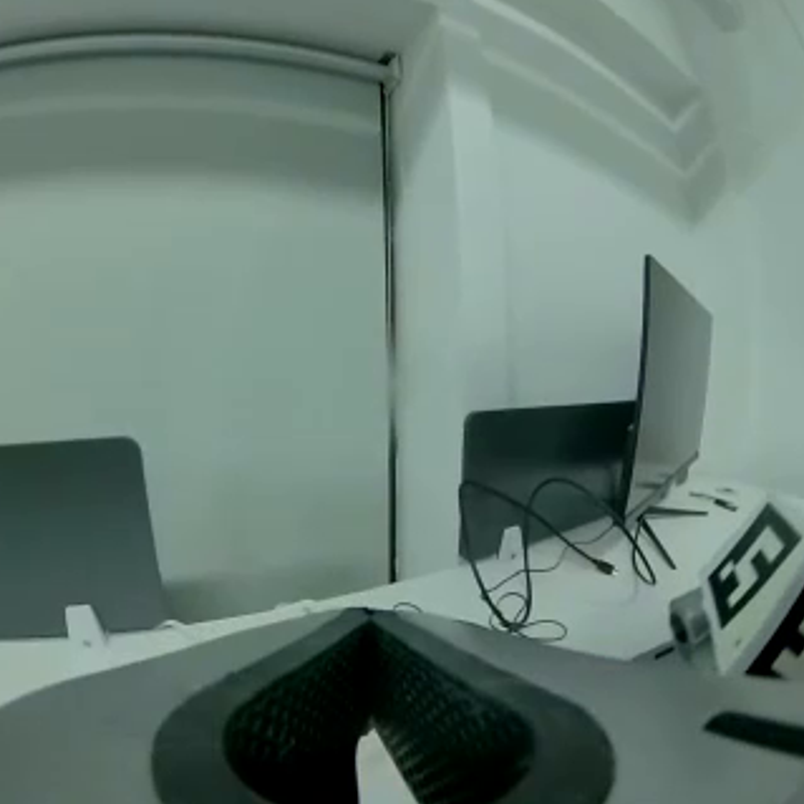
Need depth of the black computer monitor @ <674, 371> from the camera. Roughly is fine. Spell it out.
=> fifty-two centimetres
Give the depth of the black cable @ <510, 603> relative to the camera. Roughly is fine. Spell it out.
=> forty-seven centimetres
